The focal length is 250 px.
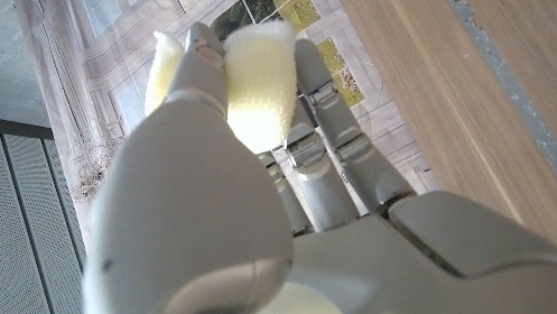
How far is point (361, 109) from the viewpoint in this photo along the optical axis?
53.2 cm

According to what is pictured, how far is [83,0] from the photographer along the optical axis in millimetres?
720

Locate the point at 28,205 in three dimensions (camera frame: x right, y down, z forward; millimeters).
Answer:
(-1275, 226, 1108)

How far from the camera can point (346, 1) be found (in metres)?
0.528

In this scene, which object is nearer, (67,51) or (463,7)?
(463,7)

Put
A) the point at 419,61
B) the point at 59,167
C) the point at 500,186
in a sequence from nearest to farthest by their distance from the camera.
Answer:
1. the point at 500,186
2. the point at 419,61
3. the point at 59,167

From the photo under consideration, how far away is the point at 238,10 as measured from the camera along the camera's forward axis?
1.979 ft

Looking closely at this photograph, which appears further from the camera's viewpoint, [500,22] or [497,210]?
[497,210]

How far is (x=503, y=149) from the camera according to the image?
12.03 inches

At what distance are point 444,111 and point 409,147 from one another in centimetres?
14.7

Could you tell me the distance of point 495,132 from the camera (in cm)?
30.6

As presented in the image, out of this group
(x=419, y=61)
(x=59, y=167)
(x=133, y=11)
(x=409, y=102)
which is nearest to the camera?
(x=419, y=61)

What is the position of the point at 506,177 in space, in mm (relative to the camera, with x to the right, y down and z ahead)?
(258, 24, 322)

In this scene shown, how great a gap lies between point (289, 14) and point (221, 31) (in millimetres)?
164

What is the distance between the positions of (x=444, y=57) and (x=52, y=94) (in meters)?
0.945

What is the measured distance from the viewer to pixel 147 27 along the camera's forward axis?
650 mm

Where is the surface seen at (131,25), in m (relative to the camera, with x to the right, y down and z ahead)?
(-0.407, -0.333, 0.663)

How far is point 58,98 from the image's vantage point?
675 millimetres

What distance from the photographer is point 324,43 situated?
0.558 metres

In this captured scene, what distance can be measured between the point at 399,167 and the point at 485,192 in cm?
15.5

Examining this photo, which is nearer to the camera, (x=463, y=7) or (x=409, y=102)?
(x=463, y=7)

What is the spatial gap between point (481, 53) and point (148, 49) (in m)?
0.675

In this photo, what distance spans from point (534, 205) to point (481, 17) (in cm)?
19.1
